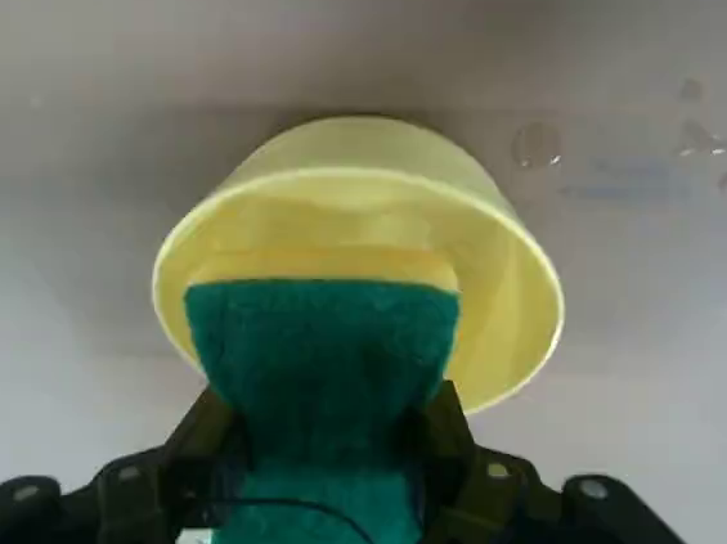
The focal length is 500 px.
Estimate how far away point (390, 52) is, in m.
0.136
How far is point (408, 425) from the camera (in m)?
0.120
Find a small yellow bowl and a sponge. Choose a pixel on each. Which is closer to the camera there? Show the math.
Small yellow bowl: pixel (489, 264), depth ≈ 16.5 cm
Sponge: pixel (323, 355), depth ≈ 11.2 cm
Comparison: 11.2 < 16.5
Closer to the camera: sponge
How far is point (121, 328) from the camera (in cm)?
23.2
